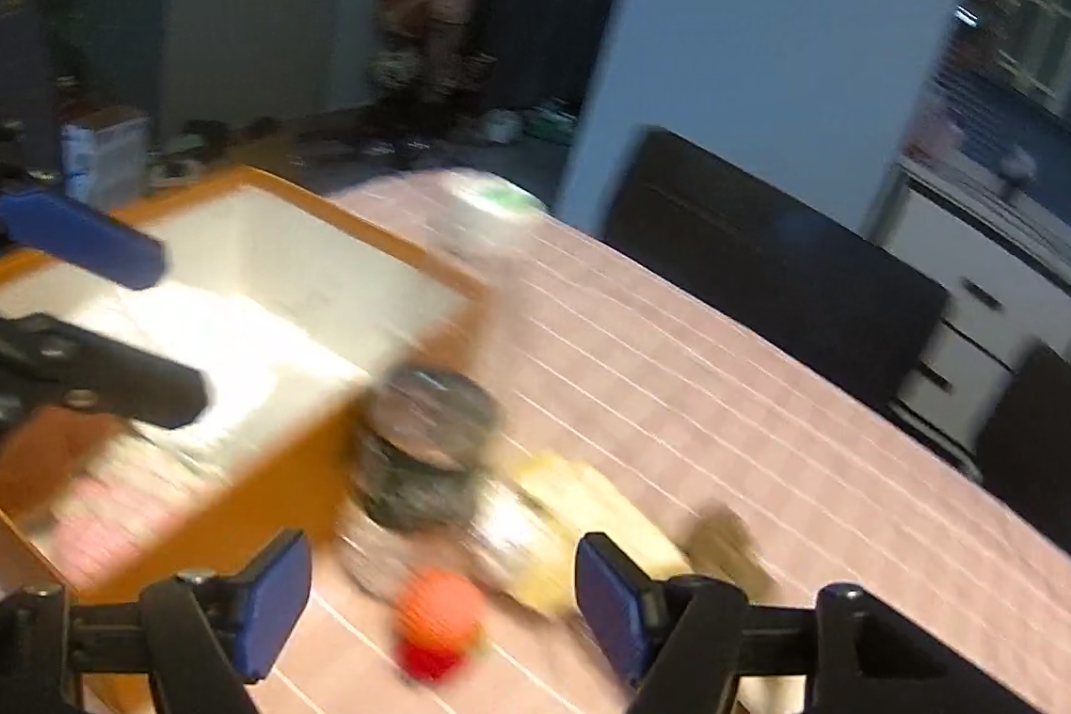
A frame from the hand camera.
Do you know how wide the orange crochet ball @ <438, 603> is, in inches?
That'd be about 1.6 in.
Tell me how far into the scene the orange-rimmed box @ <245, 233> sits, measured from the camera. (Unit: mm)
487 mm, roughly.
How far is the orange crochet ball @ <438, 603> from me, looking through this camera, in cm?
The camera is 31.9 cm from the orange crochet ball @ <438, 603>.
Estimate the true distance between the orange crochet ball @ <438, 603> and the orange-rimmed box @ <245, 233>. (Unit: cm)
They're about 30.5 cm apart.
